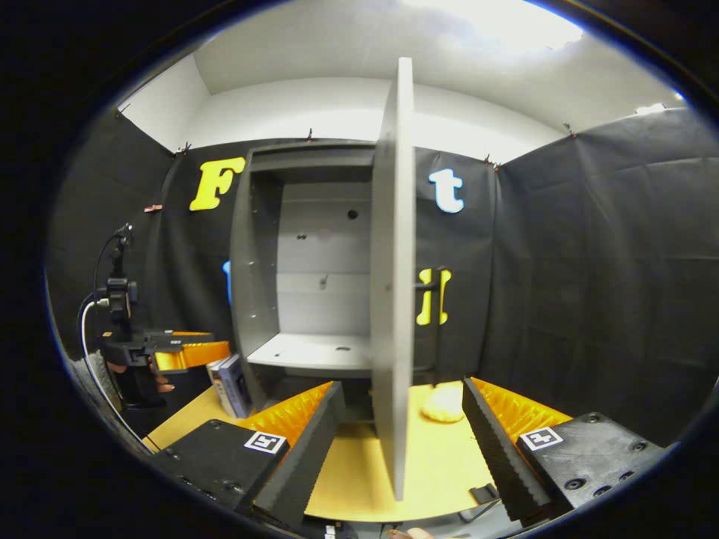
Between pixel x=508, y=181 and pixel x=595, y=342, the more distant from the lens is pixel x=508, y=181.
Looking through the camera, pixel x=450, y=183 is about 1.061 metres away.
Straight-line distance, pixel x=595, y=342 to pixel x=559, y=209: 0.605 metres.
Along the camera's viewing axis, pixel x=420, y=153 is 1.062 metres out.
